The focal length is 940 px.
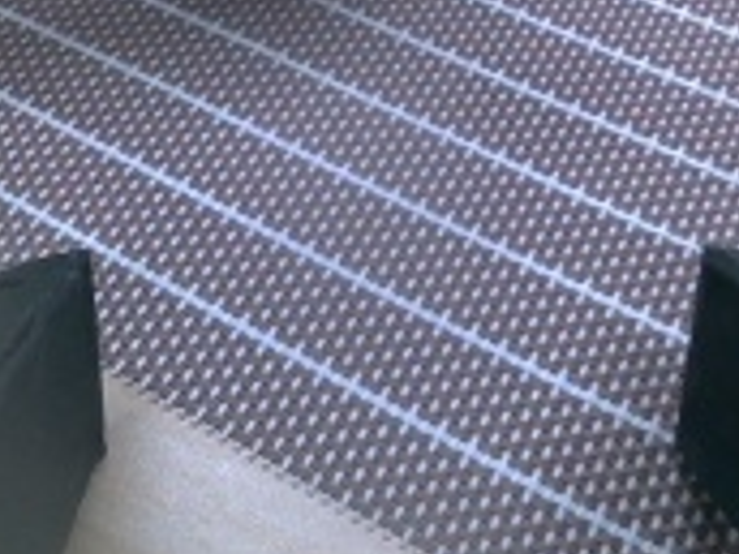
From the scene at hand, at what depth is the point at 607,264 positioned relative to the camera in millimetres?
120

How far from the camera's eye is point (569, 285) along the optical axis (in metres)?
0.12

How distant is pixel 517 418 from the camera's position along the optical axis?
10.9cm

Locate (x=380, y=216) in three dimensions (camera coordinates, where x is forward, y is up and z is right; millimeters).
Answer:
(122, 8, 1)

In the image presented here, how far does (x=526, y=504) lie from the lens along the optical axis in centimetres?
10.5

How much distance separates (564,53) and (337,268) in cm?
4.9

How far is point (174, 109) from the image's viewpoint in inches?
5.06

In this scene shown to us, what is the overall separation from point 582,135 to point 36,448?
89 millimetres

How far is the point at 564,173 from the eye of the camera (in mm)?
126

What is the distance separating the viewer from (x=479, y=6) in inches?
5.53

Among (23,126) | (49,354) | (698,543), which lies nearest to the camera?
(49,354)

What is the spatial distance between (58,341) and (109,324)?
0.133ft

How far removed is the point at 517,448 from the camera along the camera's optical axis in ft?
0.35

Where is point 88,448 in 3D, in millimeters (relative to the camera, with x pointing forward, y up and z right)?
(97, -18, -30)

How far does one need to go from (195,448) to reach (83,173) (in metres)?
0.04

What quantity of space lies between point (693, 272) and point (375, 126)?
4.6 cm

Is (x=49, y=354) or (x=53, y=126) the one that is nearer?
(x=49, y=354)

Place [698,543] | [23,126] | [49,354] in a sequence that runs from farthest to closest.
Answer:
[23,126] → [698,543] → [49,354]

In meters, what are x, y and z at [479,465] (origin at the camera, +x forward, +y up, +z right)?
(0.107, -0.021, 0.012)

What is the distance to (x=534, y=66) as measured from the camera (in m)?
0.14

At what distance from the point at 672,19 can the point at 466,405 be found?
7.0 cm

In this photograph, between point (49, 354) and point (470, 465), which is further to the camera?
point (470, 465)
